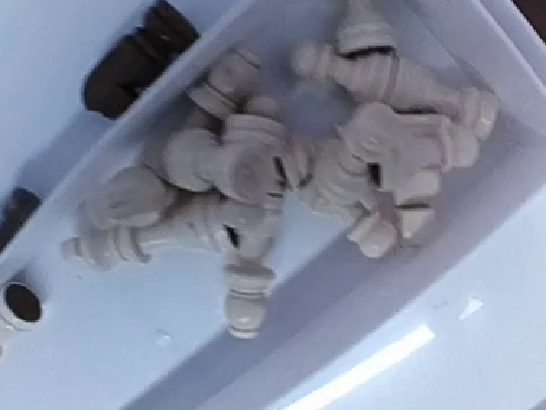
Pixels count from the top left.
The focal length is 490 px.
measured distance point (x=399, y=404) to point (x=396, y=195) (centimetres)	8
point (x=522, y=62) range from camera (centimetres)	10
distance from camera to point (x=396, y=195) (centimetres)	13
point (x=507, y=272) distance from lens (centimetres)	15
point (x=399, y=404) z distance from camera (centimetres)	16
point (x=513, y=133) camera depth (centimetres)	13
